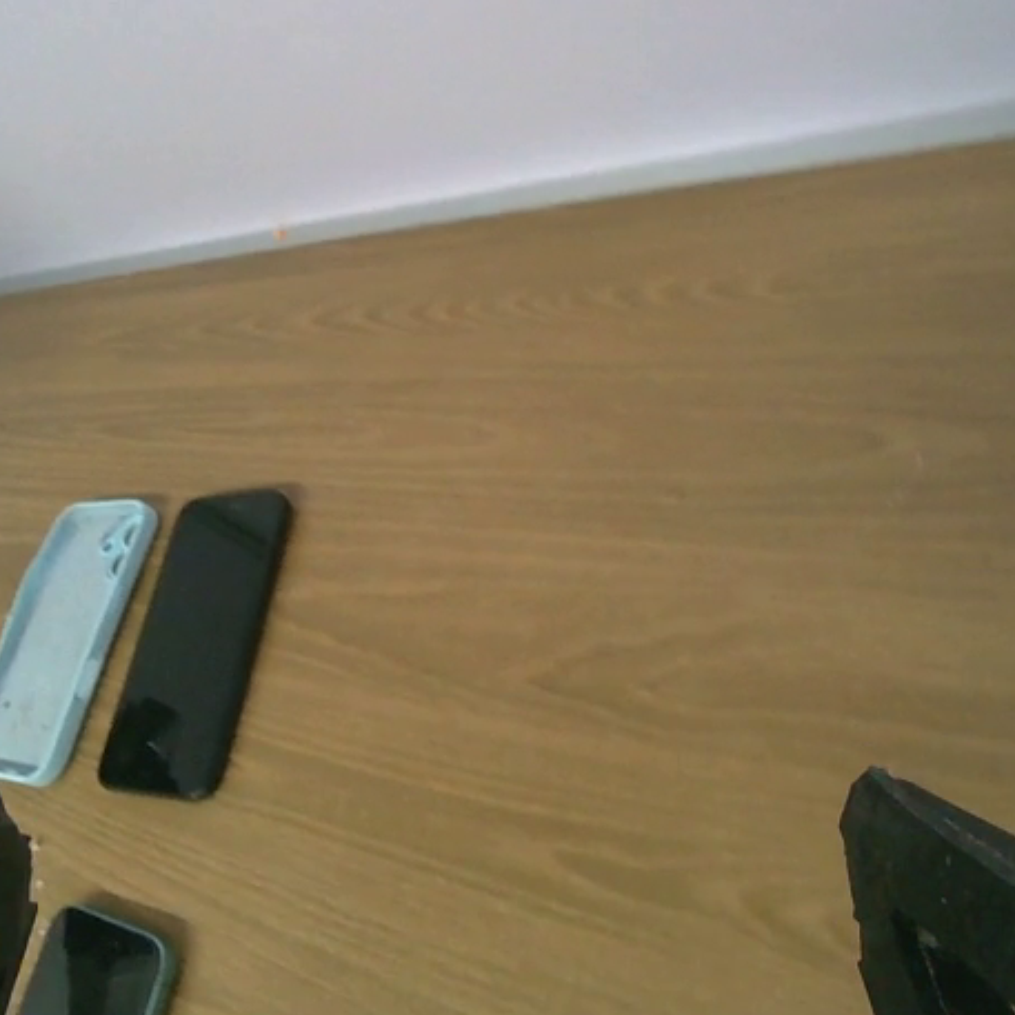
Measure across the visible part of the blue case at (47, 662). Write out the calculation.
True size: about 15.4 cm
Opposite edges: (3, 778), (109, 500)
Size in the image = sqrt((109 - 3)^2 + (778 - 500)^2) = 298 px
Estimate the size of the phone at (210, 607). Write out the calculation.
True size: about 14.5 cm
Opposite edges: (155, 791), (246, 492)
Size in the image = sqrt((246 - 155)^2 + (791 - 492)^2) = 313 px
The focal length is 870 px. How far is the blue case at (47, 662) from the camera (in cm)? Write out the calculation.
Depth = focal length * true size / size in the image = 870 * 15.4 / 298 = 45.0 cm
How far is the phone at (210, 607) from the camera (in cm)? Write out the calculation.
Depth = focal length * true size / size in the image = 870 * 14.5 / 313 = 40.3 cm
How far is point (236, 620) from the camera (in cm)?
39.1
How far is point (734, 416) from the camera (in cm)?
32.7
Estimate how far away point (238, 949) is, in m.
0.323
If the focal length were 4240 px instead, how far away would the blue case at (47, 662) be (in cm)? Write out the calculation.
Depth = focal length * true size / size in the image = 4240 * 15.4 / 298 = 219.1 cm
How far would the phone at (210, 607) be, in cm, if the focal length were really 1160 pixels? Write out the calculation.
Depth = focal length * true size / size in the image = 1160 * 14.5 / 313 = 53.7 cm
